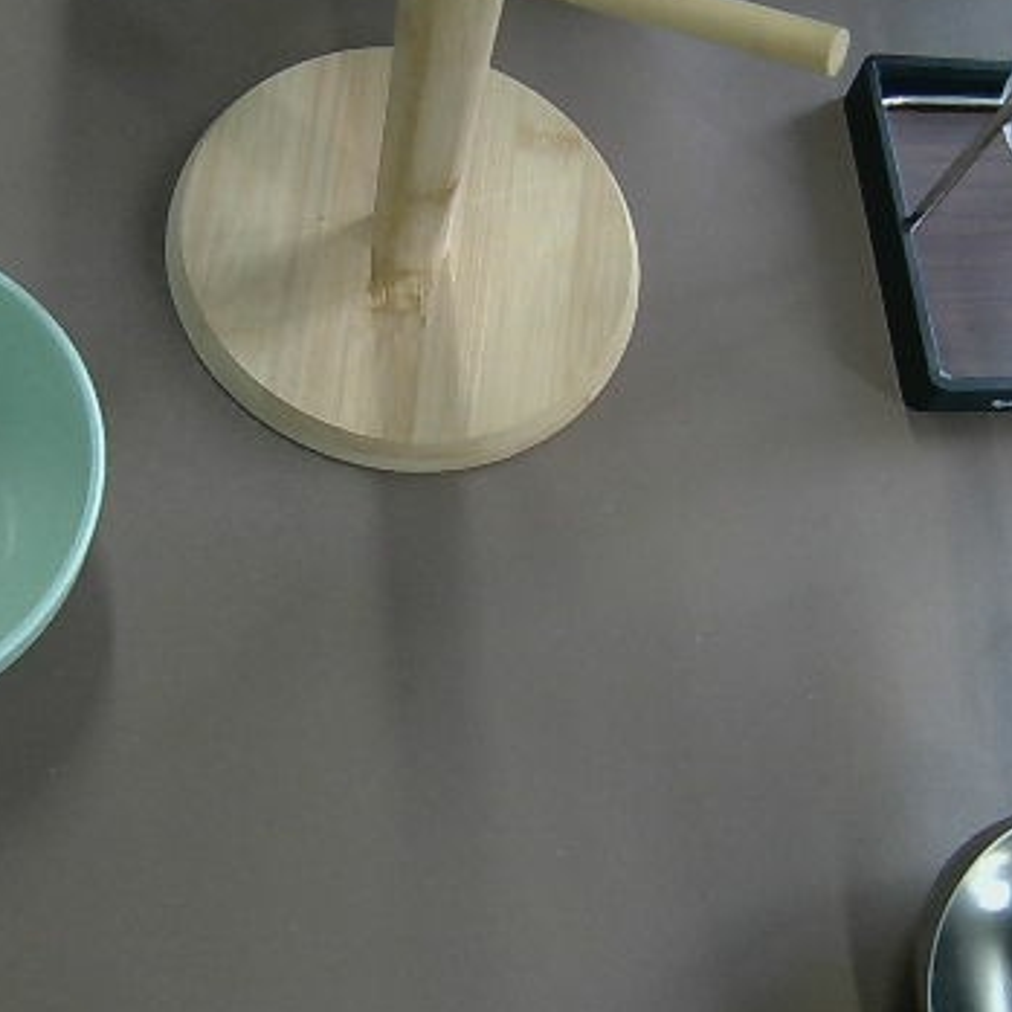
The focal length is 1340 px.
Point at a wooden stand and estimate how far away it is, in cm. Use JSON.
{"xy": [401, 242], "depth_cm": 39.9}
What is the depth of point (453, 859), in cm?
36.7
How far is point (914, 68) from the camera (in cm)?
47.3
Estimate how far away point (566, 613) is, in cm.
39.7
